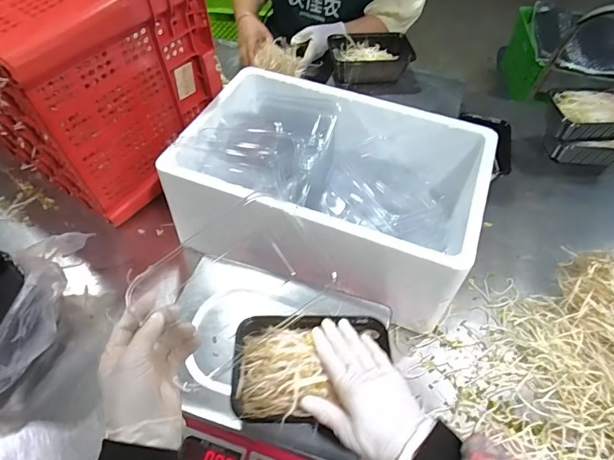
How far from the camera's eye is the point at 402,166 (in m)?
0.808

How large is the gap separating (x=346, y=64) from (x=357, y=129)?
0.700 ft

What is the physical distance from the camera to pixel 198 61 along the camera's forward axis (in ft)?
2.459

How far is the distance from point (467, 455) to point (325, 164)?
0.502 metres

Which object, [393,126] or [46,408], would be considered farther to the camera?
[393,126]

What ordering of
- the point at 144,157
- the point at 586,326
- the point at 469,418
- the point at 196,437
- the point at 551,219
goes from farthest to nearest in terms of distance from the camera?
the point at 551,219 → the point at 144,157 → the point at 586,326 → the point at 469,418 → the point at 196,437

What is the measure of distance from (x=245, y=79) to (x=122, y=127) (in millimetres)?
240

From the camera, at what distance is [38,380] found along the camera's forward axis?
0.633 meters

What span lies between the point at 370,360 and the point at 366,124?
46.3cm

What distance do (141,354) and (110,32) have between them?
481mm

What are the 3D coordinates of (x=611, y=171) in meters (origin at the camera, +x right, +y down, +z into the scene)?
(0.690, -0.132, 0.947)

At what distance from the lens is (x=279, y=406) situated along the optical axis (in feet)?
1.464

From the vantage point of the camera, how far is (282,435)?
1.578 ft

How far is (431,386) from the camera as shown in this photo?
24.94 inches

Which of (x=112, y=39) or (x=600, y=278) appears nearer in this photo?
(x=112, y=39)

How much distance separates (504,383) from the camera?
0.643 metres

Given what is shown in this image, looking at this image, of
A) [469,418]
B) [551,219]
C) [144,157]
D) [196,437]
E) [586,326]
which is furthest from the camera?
[551,219]

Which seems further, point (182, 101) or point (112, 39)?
point (182, 101)

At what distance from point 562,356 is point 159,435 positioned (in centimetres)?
61.6

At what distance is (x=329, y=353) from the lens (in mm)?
459

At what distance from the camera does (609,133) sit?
886 millimetres

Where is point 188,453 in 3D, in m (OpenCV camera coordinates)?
(-0.144, 0.272, 0.507)

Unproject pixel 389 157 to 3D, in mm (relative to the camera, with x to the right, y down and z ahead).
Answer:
(159, -140, 803)
